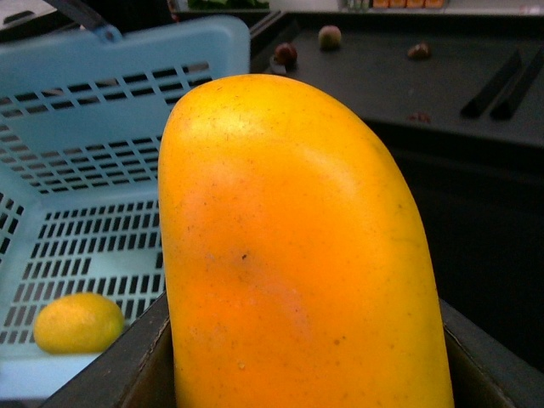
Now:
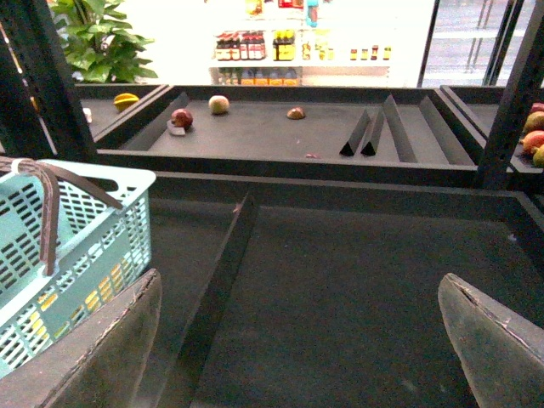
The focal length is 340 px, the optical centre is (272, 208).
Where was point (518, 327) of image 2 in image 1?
on the gripper
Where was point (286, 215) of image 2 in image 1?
hidden
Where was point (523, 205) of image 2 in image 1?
out of view
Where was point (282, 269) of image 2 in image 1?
hidden
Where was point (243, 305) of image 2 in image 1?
hidden
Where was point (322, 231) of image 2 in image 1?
hidden
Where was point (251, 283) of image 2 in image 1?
hidden
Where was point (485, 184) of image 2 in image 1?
out of view
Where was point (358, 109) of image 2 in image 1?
[508, 47]
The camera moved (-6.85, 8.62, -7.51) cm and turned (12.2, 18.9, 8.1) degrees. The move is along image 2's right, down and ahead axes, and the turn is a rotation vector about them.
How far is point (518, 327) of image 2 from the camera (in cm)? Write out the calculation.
Match in image 1: it moves with the camera, so can't triangulate
Depth ≈ 7.5 cm
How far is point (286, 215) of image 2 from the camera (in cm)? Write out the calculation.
Match in image 1: hidden, so can't triangulate
Depth ≈ 81.2 cm
